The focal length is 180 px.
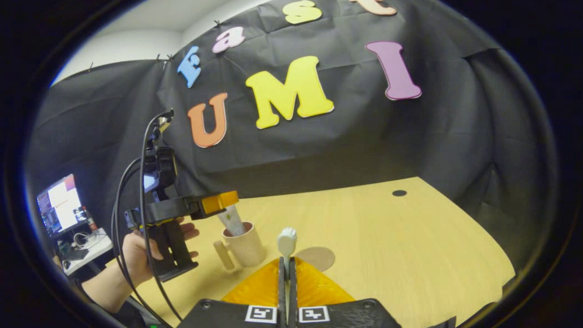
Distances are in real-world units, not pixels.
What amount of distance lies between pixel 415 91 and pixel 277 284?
29.36 inches

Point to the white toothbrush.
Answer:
(286, 241)

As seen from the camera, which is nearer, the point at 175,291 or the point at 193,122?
the point at 175,291

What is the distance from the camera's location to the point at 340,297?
0.230ft

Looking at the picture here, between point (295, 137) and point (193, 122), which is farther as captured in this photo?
point (193, 122)

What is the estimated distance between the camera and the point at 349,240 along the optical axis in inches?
13.62

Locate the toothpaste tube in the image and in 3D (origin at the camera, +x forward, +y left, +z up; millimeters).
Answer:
(232, 221), at (316, 115, -125)

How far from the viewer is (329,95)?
2.111 feet

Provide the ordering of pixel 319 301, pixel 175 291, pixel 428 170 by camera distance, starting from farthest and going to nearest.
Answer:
pixel 428 170 → pixel 175 291 → pixel 319 301

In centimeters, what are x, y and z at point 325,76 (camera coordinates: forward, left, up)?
(63.5, -13.7, 40.4)

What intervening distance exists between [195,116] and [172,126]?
269mm

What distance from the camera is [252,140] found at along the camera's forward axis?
78.4 centimetres

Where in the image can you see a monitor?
(60, 203)

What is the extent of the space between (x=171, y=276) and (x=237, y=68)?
0.998 m

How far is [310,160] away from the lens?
715 millimetres

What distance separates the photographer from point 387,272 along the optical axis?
0.718ft

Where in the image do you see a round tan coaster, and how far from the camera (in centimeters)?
(317, 257), 31.3 centimeters

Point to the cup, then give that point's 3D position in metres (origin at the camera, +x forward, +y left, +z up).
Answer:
(246, 246), at (0.301, 0.088, -0.179)

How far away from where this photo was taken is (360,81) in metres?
0.578

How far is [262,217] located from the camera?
57.8 centimetres

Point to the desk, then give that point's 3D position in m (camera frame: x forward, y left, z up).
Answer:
(405, 246), at (0.266, -0.231, -0.180)

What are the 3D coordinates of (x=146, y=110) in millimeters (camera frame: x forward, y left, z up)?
(960, 1087, 503)

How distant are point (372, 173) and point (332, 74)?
47.8 cm
